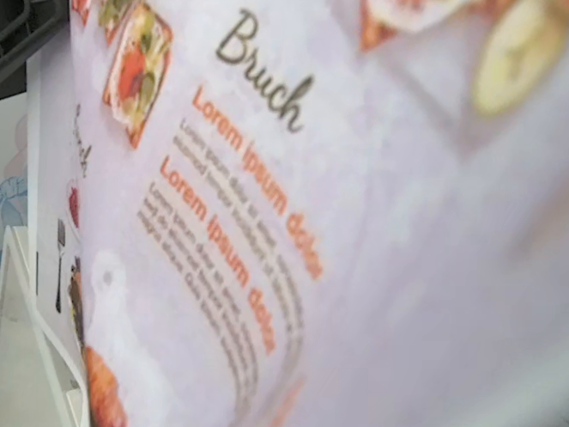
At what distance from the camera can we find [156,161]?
12.9 centimetres

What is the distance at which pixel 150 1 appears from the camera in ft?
0.441

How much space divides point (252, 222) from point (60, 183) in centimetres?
11.1

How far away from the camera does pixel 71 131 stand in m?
0.184

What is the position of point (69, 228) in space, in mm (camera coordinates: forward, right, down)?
(177, -70, 4)

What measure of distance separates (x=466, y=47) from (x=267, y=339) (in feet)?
0.174

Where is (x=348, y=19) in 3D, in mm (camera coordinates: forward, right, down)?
(86, 8, -27)

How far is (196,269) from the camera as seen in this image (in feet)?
0.375

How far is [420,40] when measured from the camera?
74 mm

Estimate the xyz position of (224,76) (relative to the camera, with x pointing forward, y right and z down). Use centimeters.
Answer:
(11.0, -1.2, -2.5)

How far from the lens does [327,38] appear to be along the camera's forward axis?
0.292ft

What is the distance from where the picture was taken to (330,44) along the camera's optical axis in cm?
8.8

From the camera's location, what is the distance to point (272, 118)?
99mm

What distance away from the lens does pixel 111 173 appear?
14.7cm
